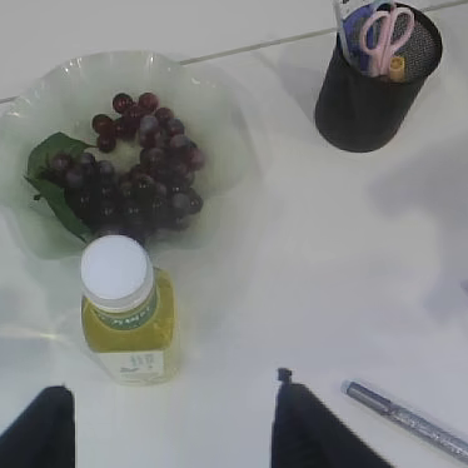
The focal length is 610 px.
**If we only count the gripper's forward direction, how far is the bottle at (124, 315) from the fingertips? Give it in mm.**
approximately 217 millimeters

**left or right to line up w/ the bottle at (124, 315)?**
left

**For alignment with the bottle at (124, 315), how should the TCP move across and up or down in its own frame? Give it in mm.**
left by 25 millimeters, down by 79 millimeters

